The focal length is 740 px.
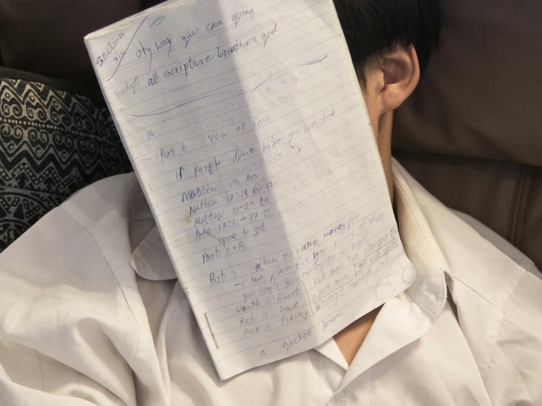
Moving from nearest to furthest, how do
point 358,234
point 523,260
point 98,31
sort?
1. point 98,31
2. point 358,234
3. point 523,260

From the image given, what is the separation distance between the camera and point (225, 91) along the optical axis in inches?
22.6

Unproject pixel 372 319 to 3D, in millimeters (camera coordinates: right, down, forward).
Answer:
(100, 115, 737)

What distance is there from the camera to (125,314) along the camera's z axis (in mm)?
673

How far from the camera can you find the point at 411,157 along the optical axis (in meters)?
0.88

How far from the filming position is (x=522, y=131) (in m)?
0.77

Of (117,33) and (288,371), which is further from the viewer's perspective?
(288,371)

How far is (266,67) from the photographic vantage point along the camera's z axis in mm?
576

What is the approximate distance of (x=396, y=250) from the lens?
27.7 inches

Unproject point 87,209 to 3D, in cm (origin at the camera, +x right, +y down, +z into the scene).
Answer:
(-18, 1, 71)

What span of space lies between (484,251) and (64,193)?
17.3 inches

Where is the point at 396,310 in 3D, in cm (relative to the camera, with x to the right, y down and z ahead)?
(12, 10, 71)

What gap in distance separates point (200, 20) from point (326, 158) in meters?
0.15

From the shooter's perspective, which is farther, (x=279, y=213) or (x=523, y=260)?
(x=523, y=260)

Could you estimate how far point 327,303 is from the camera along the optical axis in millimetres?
664

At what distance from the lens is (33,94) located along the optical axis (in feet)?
2.42

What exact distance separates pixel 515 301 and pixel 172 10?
44 cm

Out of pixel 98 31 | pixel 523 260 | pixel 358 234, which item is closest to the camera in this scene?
pixel 98 31

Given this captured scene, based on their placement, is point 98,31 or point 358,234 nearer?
point 98,31

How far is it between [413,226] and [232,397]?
25cm

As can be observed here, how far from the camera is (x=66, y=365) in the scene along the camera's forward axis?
0.67 metres

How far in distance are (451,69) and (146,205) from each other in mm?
348

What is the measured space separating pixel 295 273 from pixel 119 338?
17 cm
